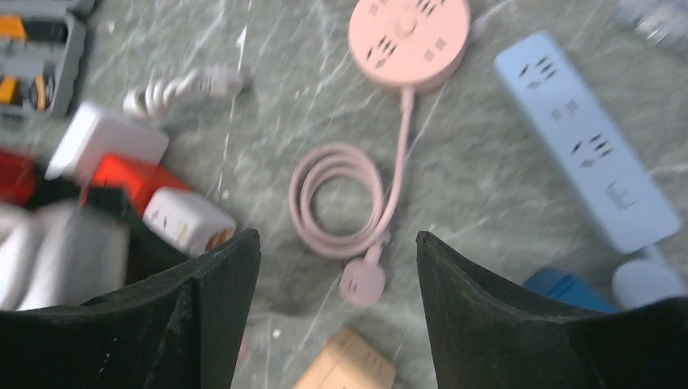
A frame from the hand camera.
Q: Which side edge of the image is the socket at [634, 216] close to, right or left?
A: right
Q: Which horizontal direction in the image must a gripper holding the red plug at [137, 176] go to deliver it to the socket, left or right?
A: right
Q: Suppose the arm on whichever side of the frame is closer handles the red plug. Is that the left-side arm?
A: yes
